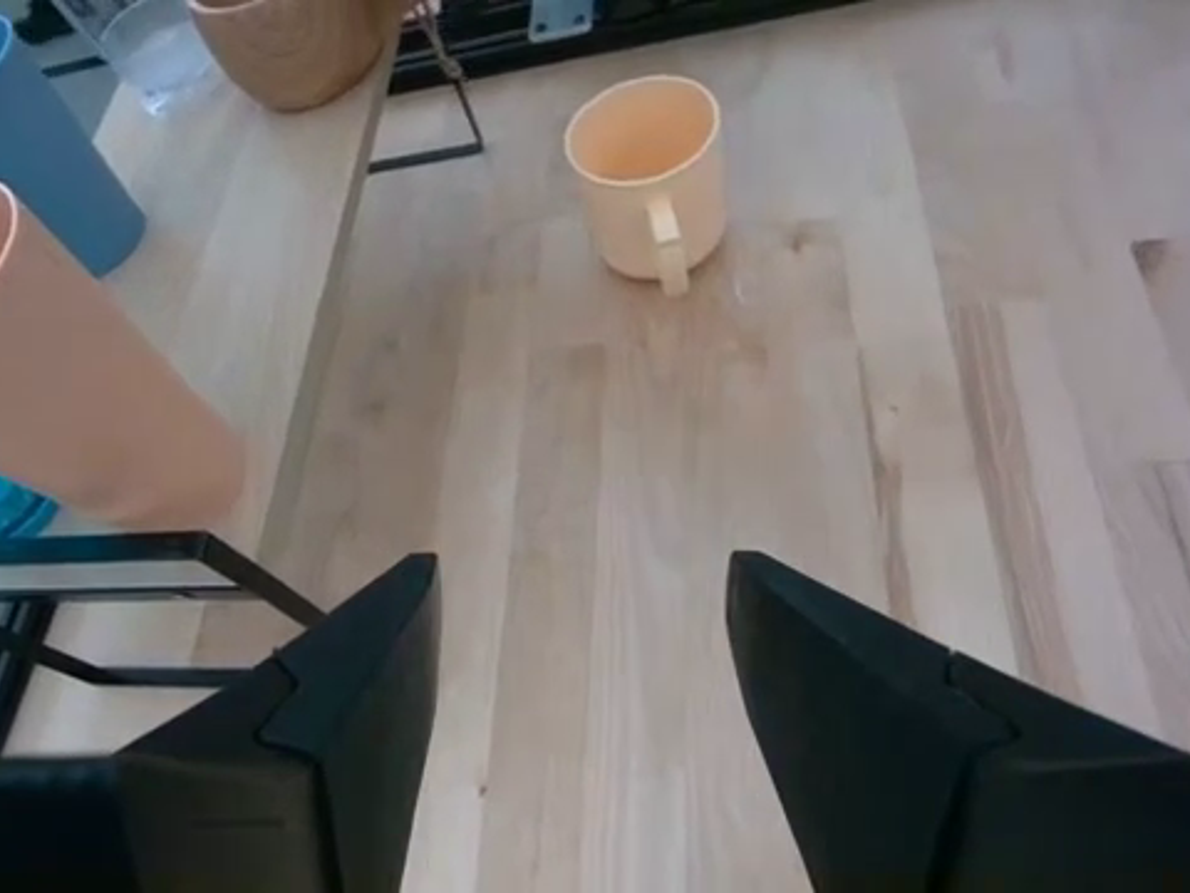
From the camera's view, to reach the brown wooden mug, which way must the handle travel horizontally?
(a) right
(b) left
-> (b) left
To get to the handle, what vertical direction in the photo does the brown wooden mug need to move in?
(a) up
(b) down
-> (b) down
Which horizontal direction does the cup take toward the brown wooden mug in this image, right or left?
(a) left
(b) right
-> (a) left
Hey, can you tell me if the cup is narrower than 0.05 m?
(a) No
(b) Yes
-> (a) No
